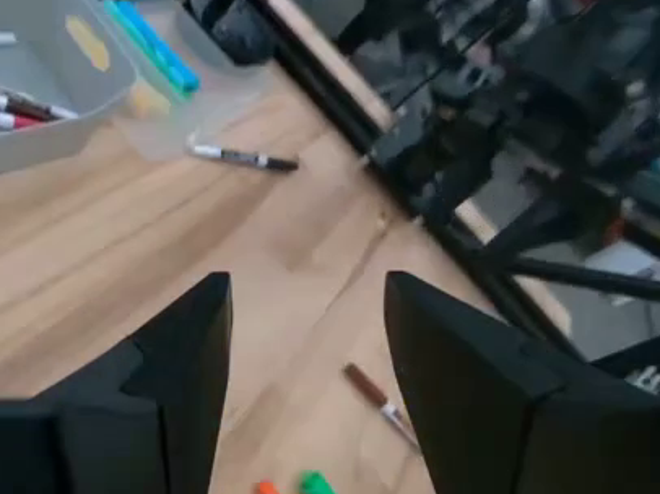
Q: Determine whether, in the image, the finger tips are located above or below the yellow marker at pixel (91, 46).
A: In the image, the finger tips are below the yellow marker at pixel (91, 46).
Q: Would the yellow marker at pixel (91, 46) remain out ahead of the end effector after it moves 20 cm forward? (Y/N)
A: Y
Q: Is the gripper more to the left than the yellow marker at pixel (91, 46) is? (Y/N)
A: N
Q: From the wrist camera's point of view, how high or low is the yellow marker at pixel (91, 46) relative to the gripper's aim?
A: Shift 3.4 cm up to line up.
